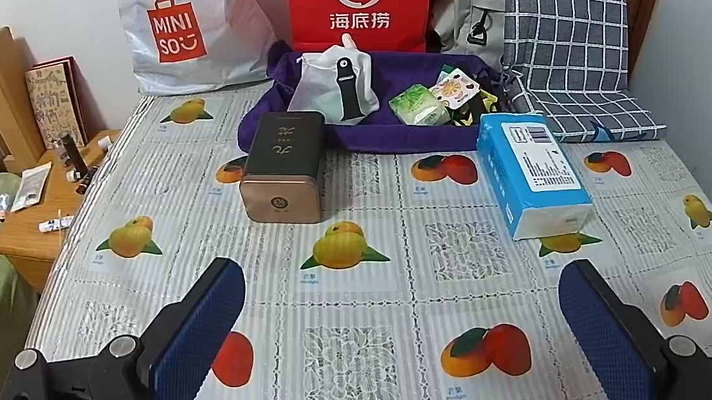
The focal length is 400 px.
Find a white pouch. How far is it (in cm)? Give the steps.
Location: (332, 88)
Endpoints: (301, 69), (371, 88)
Span in the image = sqrt((371 - 301)^2 + (88 - 69)^2) = 73 px
Actual span: about 10.5 cm
Distance from the camera = focal length * actual span / span in the image = 400 * 10.5 / 73 = 57.5 cm
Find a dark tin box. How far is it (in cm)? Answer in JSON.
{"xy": [283, 165], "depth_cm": 39.0}
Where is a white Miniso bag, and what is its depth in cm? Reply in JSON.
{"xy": [187, 8], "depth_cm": 46.6}
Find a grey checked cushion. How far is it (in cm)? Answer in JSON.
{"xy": [570, 40], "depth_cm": 61.4}
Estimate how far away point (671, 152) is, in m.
0.56
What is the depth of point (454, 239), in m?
0.41
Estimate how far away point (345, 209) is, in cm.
43.5
